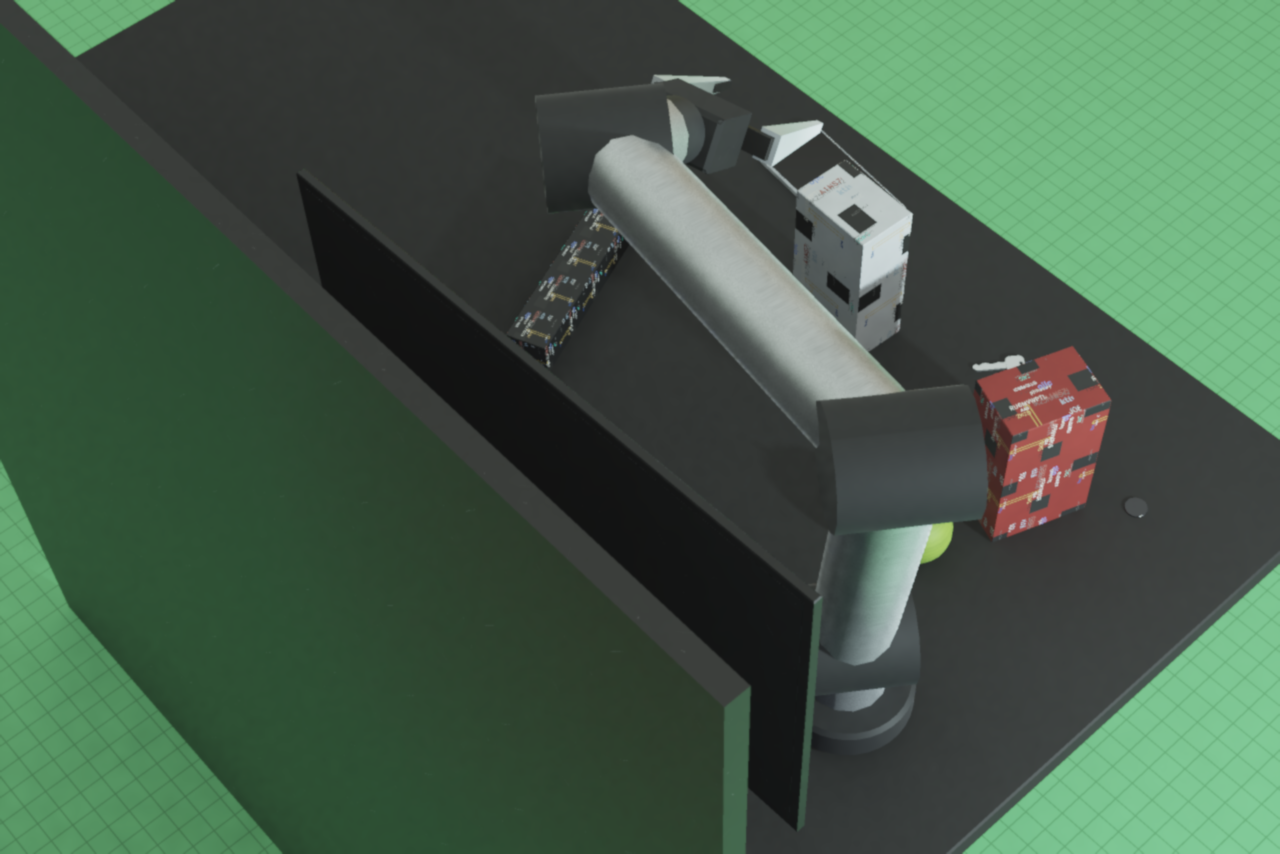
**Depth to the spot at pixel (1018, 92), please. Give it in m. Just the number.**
3.53

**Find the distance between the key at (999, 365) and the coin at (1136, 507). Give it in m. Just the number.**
0.20

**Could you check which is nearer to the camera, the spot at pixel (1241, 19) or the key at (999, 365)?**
key at (999, 365)

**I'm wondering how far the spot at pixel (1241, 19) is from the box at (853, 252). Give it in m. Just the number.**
1.95

